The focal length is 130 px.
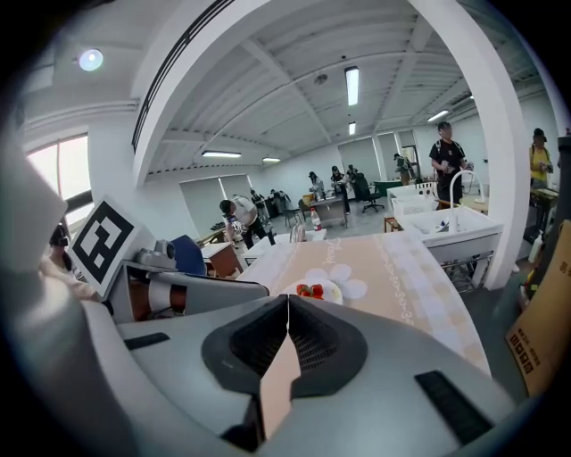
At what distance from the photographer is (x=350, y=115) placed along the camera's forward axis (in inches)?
114.82

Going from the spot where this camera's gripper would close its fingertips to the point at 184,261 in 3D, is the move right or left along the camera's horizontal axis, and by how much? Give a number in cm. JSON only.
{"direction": "left", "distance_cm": 104.1}

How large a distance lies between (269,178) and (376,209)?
13.159 ft

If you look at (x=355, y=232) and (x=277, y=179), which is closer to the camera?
(x=355, y=232)

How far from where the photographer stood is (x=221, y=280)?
105mm

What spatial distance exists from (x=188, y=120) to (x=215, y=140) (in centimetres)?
90.8

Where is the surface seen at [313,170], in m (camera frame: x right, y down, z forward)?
(0.954, -2.249, 4.792)

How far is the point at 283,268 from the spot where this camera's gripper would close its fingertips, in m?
0.360

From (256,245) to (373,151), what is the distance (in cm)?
557.4

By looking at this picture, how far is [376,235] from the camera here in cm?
45.0

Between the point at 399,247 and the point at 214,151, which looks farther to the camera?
the point at 214,151

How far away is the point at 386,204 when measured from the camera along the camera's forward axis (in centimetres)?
357.2

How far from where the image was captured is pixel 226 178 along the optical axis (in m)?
4.369

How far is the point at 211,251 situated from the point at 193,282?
73.24 inches

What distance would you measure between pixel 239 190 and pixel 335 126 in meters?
3.940

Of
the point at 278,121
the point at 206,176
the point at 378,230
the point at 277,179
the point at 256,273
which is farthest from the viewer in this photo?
the point at 277,179

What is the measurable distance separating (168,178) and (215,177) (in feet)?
4.953

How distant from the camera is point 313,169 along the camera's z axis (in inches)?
188.33

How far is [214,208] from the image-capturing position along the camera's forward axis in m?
4.094

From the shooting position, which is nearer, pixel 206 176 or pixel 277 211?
pixel 206 176

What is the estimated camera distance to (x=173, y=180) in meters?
2.989

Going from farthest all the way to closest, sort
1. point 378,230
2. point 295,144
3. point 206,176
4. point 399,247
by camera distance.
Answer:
1. point 295,144
2. point 206,176
3. point 378,230
4. point 399,247

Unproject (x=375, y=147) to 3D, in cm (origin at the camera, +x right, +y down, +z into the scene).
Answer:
(331.8, -313.1, 415.5)

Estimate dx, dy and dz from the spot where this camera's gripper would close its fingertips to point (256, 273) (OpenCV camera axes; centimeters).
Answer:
(-10.9, 10.8, 36.3)

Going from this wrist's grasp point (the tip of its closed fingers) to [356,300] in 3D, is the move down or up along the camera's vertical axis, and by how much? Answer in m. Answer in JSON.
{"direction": "down", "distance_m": 0.098}

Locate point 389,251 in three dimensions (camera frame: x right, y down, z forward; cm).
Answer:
(30.4, 6.5, 34.7)

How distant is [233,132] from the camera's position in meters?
2.598
